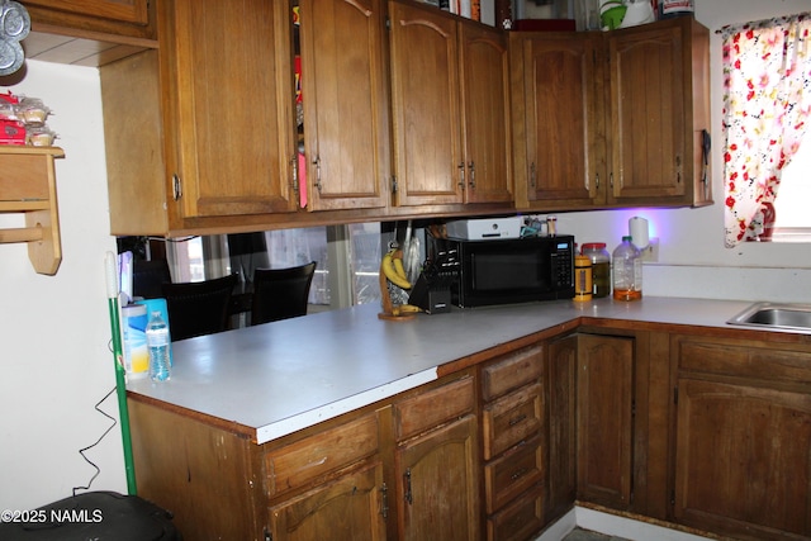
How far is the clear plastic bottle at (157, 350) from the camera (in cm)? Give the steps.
Edges: (155, 311), (161, 381)
Real span ≈ 19.1 cm
Apparent span = √((161 - 155)² + (381 - 311)²) = 70 px
Focal length ≈ 680 px
Distance from the camera = focal length · real span / apparent span = 680 · 19.1 / 70 = 185.5 cm
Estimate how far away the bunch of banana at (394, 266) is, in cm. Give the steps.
Edges: (394, 248), (406, 289)
Real span ≈ 17.3 cm
Apparent span = √((406 - 394)² + (289 - 248)²) = 43 px
Distance from the camera = focal length · real span / apparent span = 680 · 17.3 / 43 = 273.6 cm
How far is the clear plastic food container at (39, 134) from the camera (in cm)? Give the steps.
Edges: (26, 136), (56, 136)
Real span ≈ 6.4 cm
Apparent span = 56 - 26 = 30 px
Distance from the camera = focal length · real span / apparent span = 680 · 6.4 / 30 = 145.1 cm
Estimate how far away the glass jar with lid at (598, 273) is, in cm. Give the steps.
Edges: (592, 242), (607, 296)
Real span ≈ 25.2 cm
Apparent span = √((607 - 592)² + (296 - 242)²) = 56 px
Distance from the camera = focal length · real span / apparent span = 680 · 25.2 / 56 = 306.0 cm
